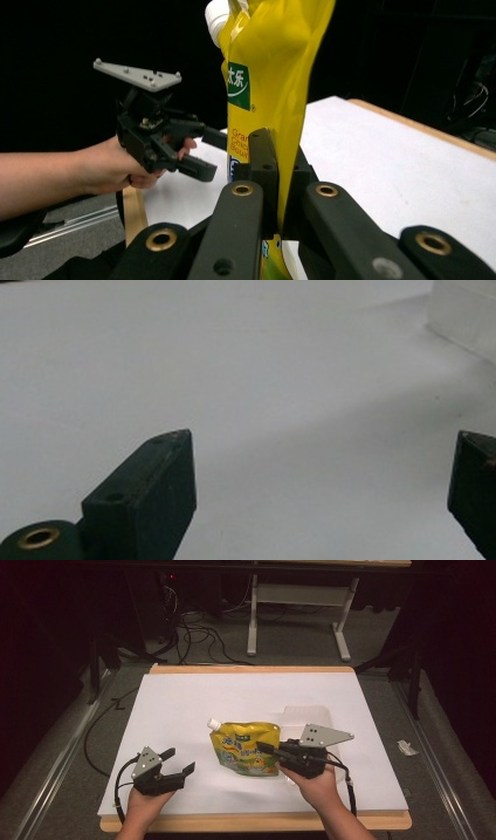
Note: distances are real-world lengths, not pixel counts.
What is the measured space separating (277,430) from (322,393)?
0.05m

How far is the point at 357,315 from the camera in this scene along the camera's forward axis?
36.2cm

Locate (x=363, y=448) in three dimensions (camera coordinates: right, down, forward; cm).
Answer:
(7.0, 1.7, 22.4)

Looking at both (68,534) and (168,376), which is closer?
(68,534)

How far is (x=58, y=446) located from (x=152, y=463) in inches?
6.39

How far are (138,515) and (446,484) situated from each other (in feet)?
0.62

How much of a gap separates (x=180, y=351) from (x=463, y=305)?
0.24m

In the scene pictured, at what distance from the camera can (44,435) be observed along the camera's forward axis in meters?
0.23

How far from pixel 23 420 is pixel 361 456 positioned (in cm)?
20.2

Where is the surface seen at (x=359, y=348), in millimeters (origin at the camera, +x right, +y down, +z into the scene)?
(95, -60, 313)

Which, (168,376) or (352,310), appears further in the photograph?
(352,310)

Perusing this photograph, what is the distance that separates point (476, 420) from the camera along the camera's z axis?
247mm

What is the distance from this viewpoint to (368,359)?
0.30 m

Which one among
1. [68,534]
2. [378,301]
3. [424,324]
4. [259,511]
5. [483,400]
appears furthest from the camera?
[378,301]

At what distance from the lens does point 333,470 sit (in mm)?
210

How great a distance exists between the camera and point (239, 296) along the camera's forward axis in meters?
0.38

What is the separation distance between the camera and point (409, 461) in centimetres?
21.5

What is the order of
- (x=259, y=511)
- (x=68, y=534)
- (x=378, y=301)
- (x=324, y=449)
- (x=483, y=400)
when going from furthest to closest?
(x=378, y=301) → (x=483, y=400) → (x=324, y=449) → (x=259, y=511) → (x=68, y=534)

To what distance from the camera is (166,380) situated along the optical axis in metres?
0.27

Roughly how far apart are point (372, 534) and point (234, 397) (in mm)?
129

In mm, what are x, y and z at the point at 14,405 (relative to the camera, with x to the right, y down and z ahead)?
(-142, -8, 246)

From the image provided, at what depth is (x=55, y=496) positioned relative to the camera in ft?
0.64

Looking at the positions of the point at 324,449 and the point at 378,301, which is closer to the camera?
the point at 324,449
